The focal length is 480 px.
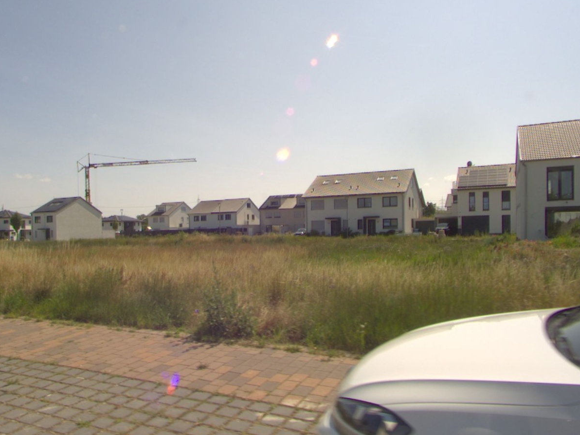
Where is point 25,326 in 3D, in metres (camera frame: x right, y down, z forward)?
(-4.05, 1.60, 6.81)

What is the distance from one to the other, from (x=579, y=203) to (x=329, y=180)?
134 ft

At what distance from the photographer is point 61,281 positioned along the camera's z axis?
8470 millimetres

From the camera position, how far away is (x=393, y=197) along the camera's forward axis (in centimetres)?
6693

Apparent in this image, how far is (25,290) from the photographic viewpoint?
852cm

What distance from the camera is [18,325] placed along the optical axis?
687 cm

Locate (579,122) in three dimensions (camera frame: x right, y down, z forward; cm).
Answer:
(2295, -722, 4229)

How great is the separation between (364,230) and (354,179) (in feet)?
30.5

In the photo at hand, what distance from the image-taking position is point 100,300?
7.48m

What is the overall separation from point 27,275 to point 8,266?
91cm

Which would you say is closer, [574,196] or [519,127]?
[574,196]

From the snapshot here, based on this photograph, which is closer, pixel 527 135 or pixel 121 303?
pixel 121 303

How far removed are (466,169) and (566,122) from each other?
84.6 ft

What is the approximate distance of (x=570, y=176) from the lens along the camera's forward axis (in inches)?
1600

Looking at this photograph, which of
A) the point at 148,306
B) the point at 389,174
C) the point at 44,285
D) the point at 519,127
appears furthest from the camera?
the point at 389,174

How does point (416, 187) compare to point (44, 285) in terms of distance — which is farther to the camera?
point (416, 187)

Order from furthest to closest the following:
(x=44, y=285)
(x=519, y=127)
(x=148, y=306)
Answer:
(x=519, y=127), (x=44, y=285), (x=148, y=306)

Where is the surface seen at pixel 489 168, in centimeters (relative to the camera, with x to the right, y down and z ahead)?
(2581, -614, 6749)

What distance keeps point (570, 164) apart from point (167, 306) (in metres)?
37.6

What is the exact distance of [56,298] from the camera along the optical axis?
7725 mm

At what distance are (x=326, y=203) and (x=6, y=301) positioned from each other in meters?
63.2

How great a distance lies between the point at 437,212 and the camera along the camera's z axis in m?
72.4

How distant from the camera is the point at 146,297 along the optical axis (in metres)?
7.42
